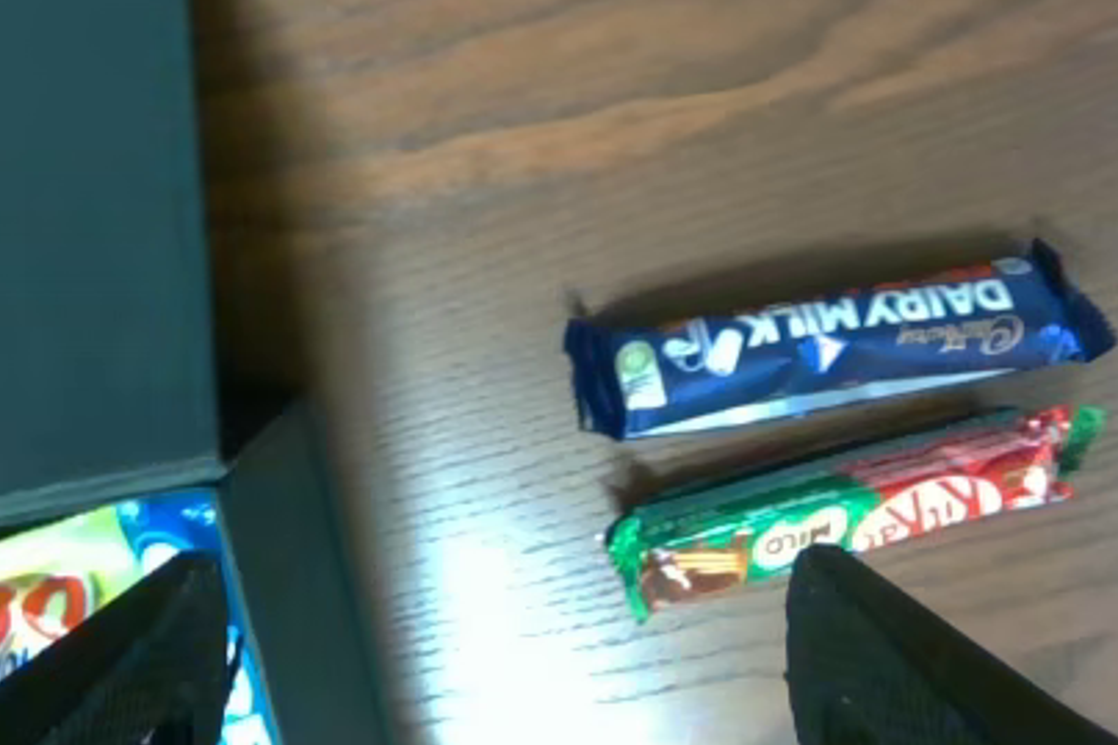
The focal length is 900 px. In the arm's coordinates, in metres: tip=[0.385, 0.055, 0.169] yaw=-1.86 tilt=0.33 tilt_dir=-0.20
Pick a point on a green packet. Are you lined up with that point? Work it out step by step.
Green packet: at (715, 538)
Spot straight below the gripper: (516, 344)
Offset right in the image ~ 0.058 m
Offset up in the image ~ -0.053 m
Image right, in the arm's axes = (cos(yaw), sin(yaw)) = (cos(-1.86), sin(-1.86)) = (-0.285, -0.958)
Image up, in the arm's axes = (-sin(yaw), cos(yaw)) = (0.958, -0.285)
Move = offset right * image right + offset up * image up = 0.058 * (-0.285, -0.958) + (-0.053) * (0.958, -0.285) = (-0.067, -0.040) m
Goal = tip + move = (0.385, 0.055) + (-0.067, -0.040) = (0.318, 0.015) m
Length of the move = sqrt((-0.067)**2 + (-0.040)**2) = 0.078 m
Lined up (within 0.02 m)? 0.078 >= 0.02, so no
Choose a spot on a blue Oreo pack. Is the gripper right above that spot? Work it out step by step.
Blue Oreo pack: at (992, 319)
Spot straight below the gripper: (516, 344)
Offset right in the image ~ 0.129 m
Offset up in the image ~ 0.012 m
Image right, in the arm's axes = (cos(yaw), sin(yaw)) = (cos(-1.86), sin(-1.86)) = (-0.285, -0.958)
Image up, in the arm's axes = (-sin(yaw), cos(yaw)) = (0.958, -0.285)
Move = offset right * image right + offset up * image up = 0.129 * (-0.285, -0.958) + 0.012 * (0.958, -0.285) = (-0.025, -0.127) m
Goal = tip + move = (0.385, 0.055) + (-0.025, -0.127) = (0.360, -0.072) m
Length of the move = sqrt((-0.025)**2 + (-0.127)**2) = 0.129 m
Lined up (within 0.02 m)? 0.129 >= 0.02, so no
